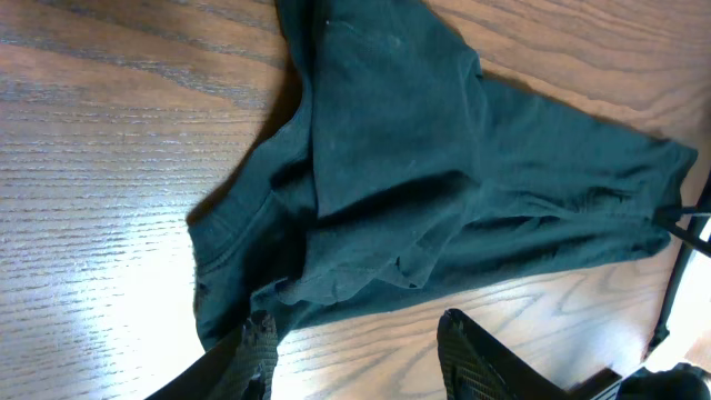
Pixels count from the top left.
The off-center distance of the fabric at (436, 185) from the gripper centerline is 4.9 cm to the right.
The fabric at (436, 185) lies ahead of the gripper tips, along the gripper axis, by 13.7 cm.
